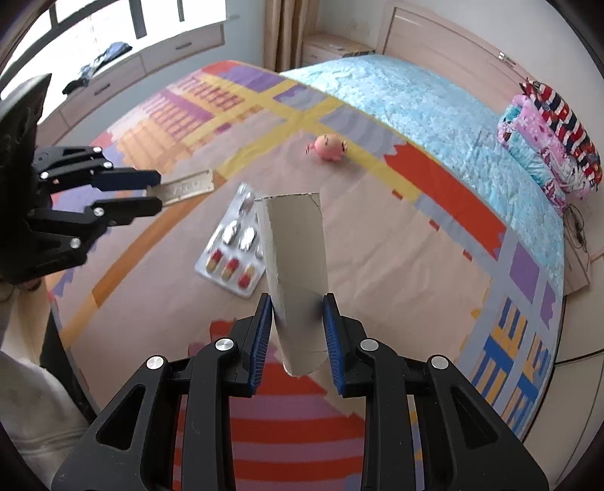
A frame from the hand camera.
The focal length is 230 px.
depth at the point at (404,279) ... 0.189 m
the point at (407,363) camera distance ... 0.070 m
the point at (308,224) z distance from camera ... 0.108 m
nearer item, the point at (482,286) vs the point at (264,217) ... the point at (264,217)
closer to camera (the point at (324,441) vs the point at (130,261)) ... the point at (324,441)
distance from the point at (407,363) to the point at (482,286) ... 0.190 m
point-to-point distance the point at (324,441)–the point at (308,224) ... 0.166 m
